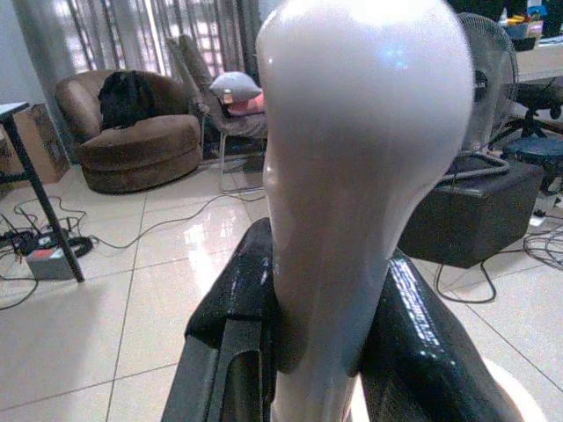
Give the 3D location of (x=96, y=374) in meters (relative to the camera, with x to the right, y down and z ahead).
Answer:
(-0.503, 0.434, 0.946)

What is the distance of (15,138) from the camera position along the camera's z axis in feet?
3.38

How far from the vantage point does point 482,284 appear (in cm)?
112.8

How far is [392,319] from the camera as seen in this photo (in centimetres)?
6.1

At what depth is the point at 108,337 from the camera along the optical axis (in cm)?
105.5

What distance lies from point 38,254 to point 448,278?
4.764 feet

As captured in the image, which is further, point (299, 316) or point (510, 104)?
point (510, 104)

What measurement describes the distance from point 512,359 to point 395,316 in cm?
105.8

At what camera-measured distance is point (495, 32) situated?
1.07m

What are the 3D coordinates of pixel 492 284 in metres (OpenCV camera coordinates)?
(0.652, 0.232, 1.125)

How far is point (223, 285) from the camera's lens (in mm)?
64

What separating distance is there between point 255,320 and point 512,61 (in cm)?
134.4

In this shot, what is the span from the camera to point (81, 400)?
88.5 centimetres

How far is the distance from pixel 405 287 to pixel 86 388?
43.05 inches

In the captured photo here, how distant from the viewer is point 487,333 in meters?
0.96

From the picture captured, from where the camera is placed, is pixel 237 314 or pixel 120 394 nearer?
pixel 237 314
